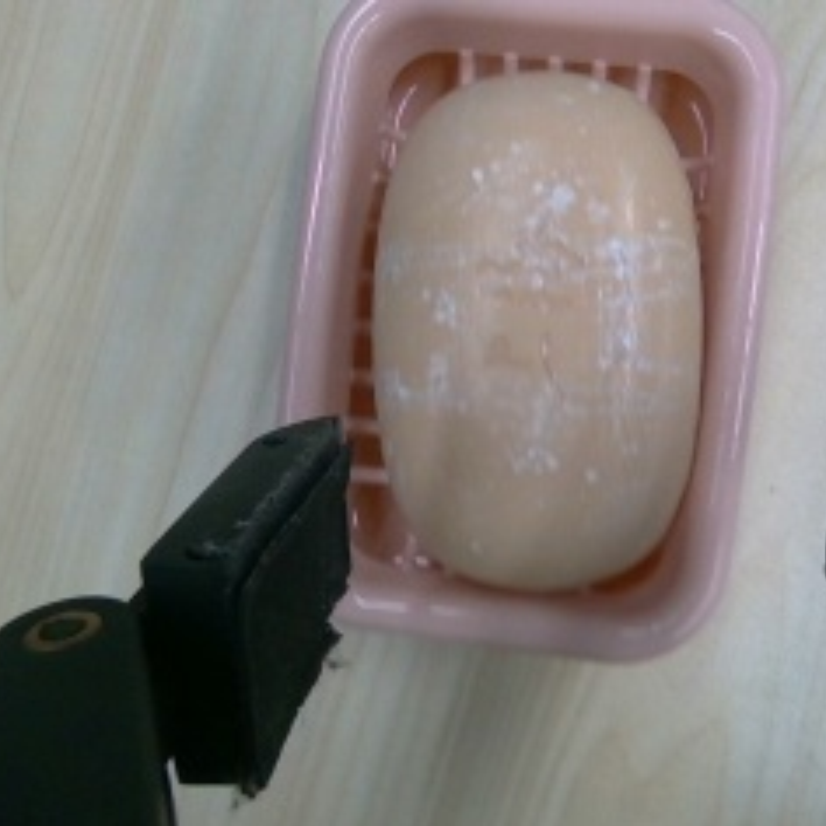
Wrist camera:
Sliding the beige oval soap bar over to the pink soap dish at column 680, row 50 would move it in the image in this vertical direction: up.
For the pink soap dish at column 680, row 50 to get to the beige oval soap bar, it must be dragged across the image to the left.
